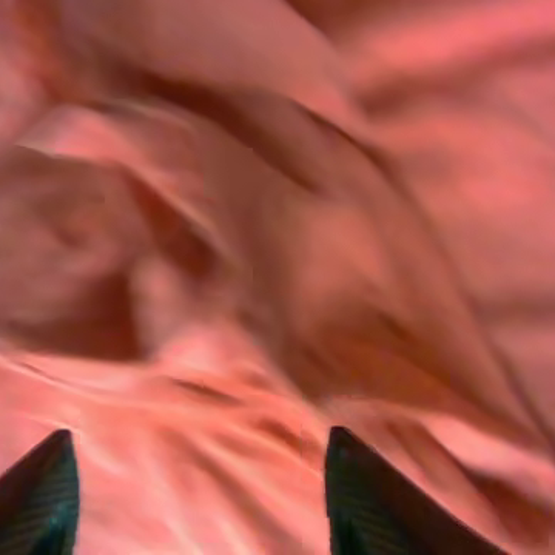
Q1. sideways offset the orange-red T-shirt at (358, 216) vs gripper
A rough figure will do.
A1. About 45 mm to the right.

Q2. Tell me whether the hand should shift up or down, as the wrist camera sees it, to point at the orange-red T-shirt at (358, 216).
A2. Go up to aim at the orange-red T-shirt at (358, 216).

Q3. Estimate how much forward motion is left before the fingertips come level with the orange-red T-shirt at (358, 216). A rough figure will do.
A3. 67 mm or so.

